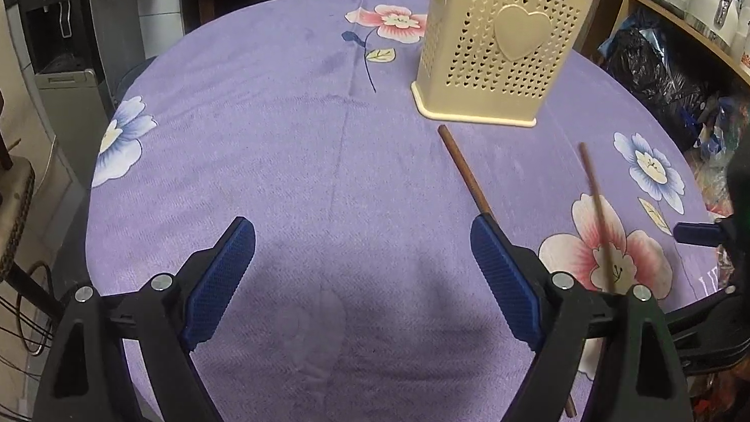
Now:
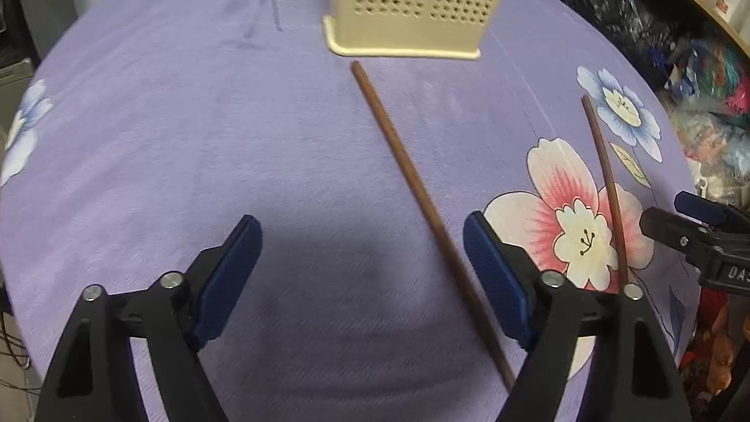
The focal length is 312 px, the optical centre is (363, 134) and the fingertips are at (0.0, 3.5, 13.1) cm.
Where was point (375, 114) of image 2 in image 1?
[459, 169]
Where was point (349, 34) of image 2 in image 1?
[438, 101]
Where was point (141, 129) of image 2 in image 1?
[260, 161]
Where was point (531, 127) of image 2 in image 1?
[575, 185]
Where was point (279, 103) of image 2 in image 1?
[384, 154]
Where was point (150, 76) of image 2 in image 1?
[262, 117]
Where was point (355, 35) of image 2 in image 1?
[443, 103]
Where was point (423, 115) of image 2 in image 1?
[495, 172]
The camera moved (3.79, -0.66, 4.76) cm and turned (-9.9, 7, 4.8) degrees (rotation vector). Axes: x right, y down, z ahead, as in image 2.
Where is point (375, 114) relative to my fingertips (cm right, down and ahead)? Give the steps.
Same point in image 1: (459, 169)
Lens distortion: too large to triangulate
Depth ≈ 18.7 cm
Right of the camera = (x - centre x) · depth / focal length = (375 - 363) · 18.7 / 312 = 0.7 cm
Down from the camera = (y - centre y) · depth / focal length = (114 - 134) · 18.7 / 312 = -1.2 cm
Offset = (right, down, depth) - fingertips = (0.7, -1.2, 18.7) - (0.0, 3.5, 13.1) = (0.7, -4.7, 5.6) cm
Between the fingers? no
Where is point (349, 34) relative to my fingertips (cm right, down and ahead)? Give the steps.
Same point in image 1: (438, 101)
Lens distortion: small
Without the rotation = (438, 101) rotated by (9.9, -7, -4.8) degrees = (395, 41)
Shift in x = 395 - 349 = 46 px
Pixels from centre = 395 - 363 = 32 px
Depth = (focal length · move right - pixels from centre · move ahead) / shift = (312 · 3.79 - 32 · 4.76) / 46 = (1182.48 - 152.32) / 46 = 1030.16 / 46 = 22.4 cm
Right of the camera ≈ -1.0 cm
Down from the camera ≈ -7.5 cm
Offset = (right, down, depth) - fingertips = (-1.0, -7.5, 22.4) - (0.0, 3.5, 13.1) = (-1.0, -11.0, 9.3) cm
Between the fingers? no
